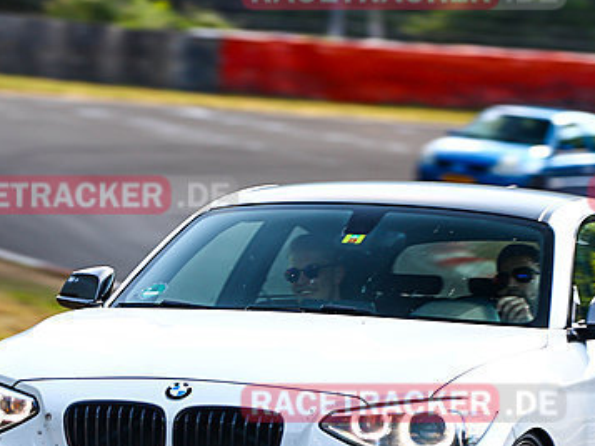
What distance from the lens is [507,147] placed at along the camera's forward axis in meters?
52.3

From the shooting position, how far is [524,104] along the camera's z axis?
68628 mm

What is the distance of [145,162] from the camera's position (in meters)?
50.6

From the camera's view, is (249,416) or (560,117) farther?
(560,117)

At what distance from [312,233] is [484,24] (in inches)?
2281

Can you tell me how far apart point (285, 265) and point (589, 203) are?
157cm

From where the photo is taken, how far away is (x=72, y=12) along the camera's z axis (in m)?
69.0

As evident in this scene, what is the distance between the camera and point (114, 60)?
67.5m

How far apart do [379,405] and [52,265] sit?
2556 cm

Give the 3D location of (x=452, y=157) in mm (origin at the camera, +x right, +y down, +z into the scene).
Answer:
(1786, -759, 51318)

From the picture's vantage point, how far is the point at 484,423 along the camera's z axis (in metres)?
13.2

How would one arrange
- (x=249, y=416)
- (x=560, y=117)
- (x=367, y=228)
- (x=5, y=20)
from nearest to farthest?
(x=249, y=416), (x=367, y=228), (x=560, y=117), (x=5, y=20)

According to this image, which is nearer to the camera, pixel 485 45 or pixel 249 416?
pixel 249 416

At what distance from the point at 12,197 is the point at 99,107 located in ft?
53.3

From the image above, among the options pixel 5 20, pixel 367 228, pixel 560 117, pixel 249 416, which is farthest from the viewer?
pixel 5 20

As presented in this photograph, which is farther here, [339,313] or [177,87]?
[177,87]

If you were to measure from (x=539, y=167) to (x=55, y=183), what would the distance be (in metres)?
8.34

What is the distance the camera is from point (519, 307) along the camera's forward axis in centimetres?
1501

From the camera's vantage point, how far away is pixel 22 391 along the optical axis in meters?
13.5

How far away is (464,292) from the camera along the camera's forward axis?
1504 cm

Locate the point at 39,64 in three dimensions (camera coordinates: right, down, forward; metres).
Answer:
(-3.84, -2.37, 66.37)

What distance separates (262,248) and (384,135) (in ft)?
147

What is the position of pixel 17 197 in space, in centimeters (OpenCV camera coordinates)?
(-276, -25, 4399)
